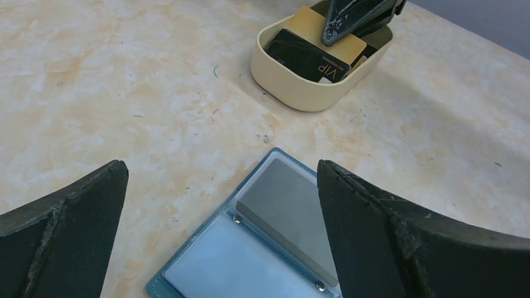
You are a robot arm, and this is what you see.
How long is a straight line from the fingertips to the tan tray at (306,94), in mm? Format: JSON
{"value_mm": 193}

